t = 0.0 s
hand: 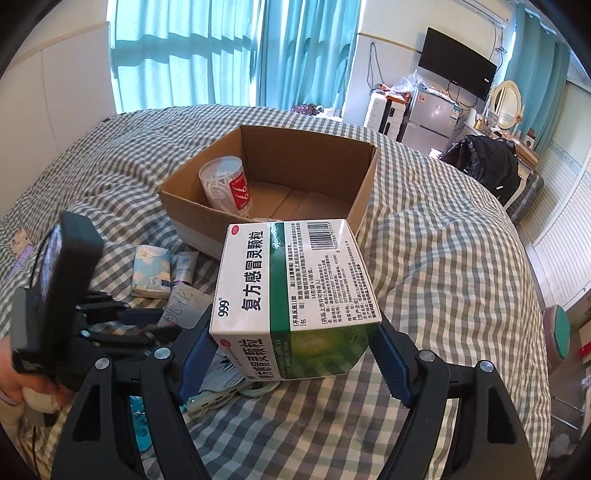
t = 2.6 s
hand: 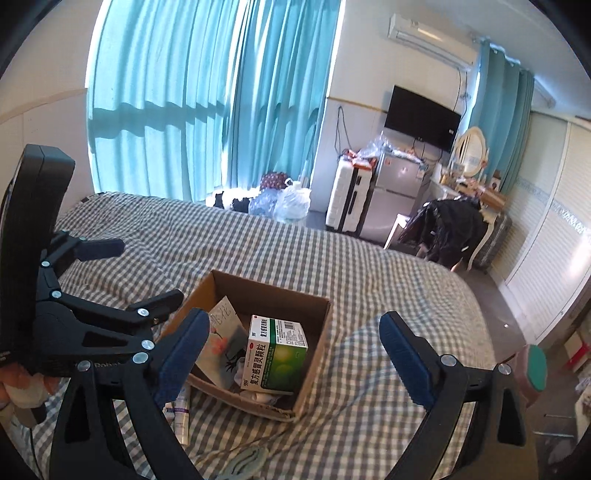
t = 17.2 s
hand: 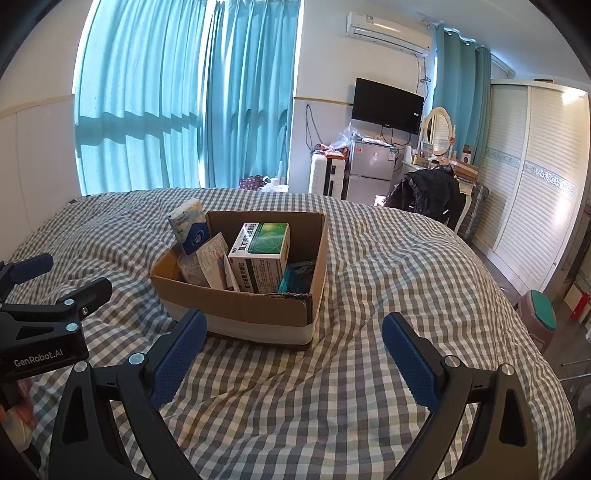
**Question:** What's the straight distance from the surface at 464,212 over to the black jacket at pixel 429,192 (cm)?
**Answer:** 128.5 cm

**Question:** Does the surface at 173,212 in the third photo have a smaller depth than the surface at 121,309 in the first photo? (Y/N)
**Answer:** N

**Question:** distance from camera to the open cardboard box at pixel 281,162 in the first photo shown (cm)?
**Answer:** 35.0 cm

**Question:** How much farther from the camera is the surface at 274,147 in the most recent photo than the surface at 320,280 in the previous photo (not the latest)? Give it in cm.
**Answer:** 167.5 cm

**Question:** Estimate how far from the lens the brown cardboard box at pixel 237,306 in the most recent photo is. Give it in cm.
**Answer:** 24.1 cm

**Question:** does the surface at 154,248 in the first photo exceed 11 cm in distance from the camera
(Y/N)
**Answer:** Y

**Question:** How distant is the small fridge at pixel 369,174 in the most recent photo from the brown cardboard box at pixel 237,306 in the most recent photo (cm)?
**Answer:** 189.2 cm

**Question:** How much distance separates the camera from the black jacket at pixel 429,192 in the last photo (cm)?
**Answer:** 112.2 cm

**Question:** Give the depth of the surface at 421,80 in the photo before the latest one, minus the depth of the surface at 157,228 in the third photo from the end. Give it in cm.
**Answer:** 109.3 cm

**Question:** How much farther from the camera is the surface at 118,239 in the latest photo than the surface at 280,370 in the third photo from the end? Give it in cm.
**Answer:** 28.2 cm

